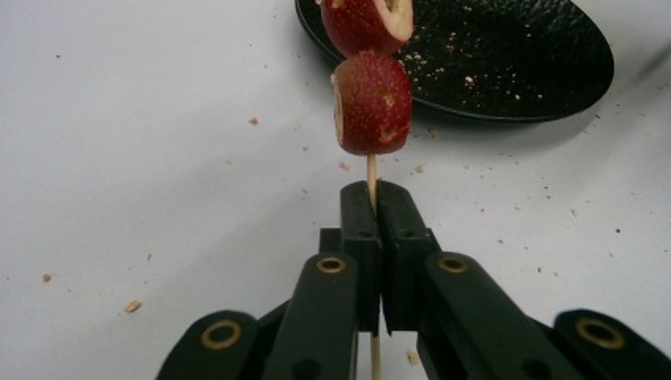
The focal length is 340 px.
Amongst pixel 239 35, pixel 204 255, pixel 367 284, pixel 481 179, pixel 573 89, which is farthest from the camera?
pixel 239 35

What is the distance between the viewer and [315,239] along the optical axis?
0.477 ft

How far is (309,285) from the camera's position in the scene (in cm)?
6.5

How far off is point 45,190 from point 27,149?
0.028 m

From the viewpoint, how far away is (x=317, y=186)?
6.37 inches

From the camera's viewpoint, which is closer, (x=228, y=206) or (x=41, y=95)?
(x=228, y=206)

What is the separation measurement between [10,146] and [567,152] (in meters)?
0.283

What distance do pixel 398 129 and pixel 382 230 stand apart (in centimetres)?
2.6

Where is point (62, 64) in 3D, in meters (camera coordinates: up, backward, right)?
(0.071, -0.190, -0.153)

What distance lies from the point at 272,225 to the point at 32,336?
0.290 ft

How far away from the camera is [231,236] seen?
143mm

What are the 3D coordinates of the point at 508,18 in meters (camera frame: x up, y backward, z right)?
(0.129, -0.256, 0.130)

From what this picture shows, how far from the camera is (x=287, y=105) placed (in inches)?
7.51

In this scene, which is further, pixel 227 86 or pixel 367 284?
pixel 227 86

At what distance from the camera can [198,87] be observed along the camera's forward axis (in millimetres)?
191

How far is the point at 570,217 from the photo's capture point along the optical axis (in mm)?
168

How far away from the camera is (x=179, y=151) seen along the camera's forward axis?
16.5 cm

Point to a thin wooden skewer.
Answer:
[371, 168]
